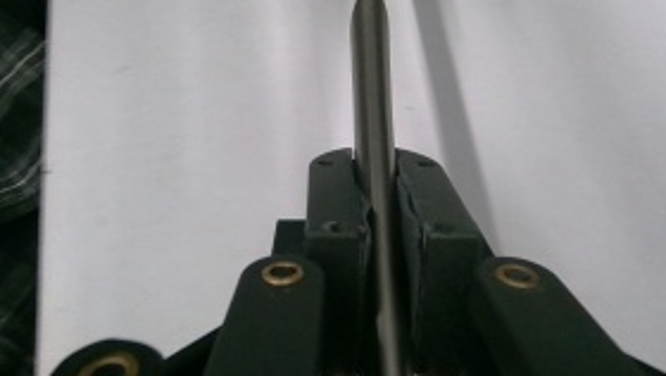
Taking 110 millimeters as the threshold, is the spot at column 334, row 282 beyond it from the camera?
No.
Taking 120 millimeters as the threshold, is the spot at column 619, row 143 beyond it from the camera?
Yes.
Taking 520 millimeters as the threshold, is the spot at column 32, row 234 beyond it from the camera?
No.
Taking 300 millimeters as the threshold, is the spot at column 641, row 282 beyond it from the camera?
No.
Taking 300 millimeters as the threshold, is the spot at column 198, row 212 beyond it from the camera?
No.
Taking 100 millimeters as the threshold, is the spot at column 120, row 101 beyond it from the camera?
Yes.
